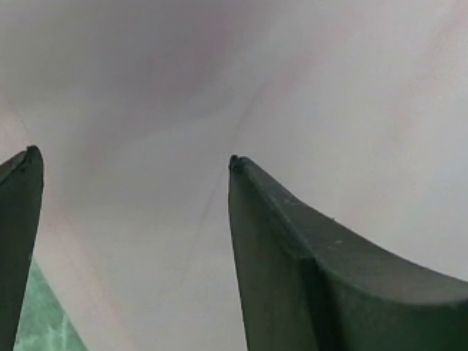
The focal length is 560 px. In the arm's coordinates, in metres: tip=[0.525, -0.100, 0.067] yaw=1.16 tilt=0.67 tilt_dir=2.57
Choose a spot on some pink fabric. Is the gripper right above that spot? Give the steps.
Pink fabric: pixel (373, 12)
Going straight down, the gripper lands at: (123, 121)
Error right in the image ≈ 0.089 m
Error up in the image ≈ 0.039 m
Image right, in the arm's axes = (cos(yaw), sin(yaw)) = (cos(1.16), sin(1.16)) = (0.399, 0.917)
Image up, in the arm's axes = (-sin(yaw), cos(yaw)) = (-0.917, 0.399)
Move = error right × image right + error up × image up = 0.089 × (0.399, 0.917) + 0.039 × (-0.917, 0.399) = (0.000, 0.097) m
New position = tip + move = (0.525, -0.100) + (0.000, 0.097) = (0.525, -0.003) m
Length of the move = √(0.000² + 0.097²) = 0.097 m
Lined up (within 0.02 m)? 0.097 ≥ 0.02, so no
